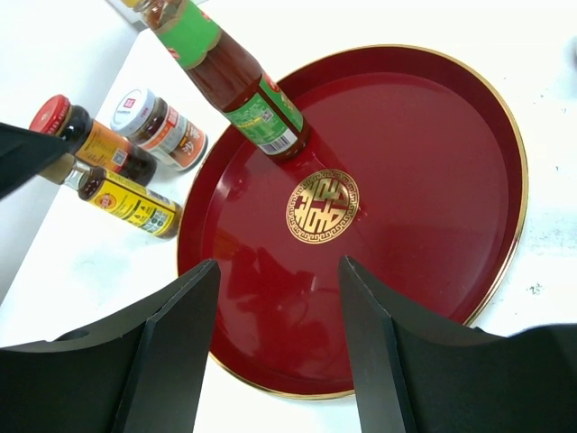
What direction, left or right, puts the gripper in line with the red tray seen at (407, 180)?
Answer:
right
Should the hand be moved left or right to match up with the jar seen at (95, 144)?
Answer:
left
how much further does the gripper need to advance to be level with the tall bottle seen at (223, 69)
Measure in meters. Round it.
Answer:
0.17 m
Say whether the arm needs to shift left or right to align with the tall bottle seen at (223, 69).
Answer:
left
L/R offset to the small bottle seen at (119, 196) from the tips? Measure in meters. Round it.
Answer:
0.16 m to the left
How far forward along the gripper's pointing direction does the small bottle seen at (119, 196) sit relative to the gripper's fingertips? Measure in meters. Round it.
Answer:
0.16 m
